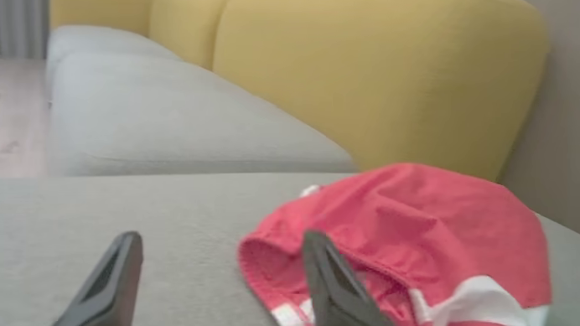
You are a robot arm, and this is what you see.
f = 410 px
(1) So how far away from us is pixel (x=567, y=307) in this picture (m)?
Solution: 0.369 metres.
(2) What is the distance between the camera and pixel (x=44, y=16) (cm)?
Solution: 308.7 centimetres.
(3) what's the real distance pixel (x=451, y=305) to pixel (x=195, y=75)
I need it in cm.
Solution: 115.6 centimetres.
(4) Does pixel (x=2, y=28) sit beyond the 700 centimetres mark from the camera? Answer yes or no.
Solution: No.
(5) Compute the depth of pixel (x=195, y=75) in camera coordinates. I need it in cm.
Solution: 127.2 centimetres.
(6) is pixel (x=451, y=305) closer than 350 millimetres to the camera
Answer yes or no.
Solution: Yes.
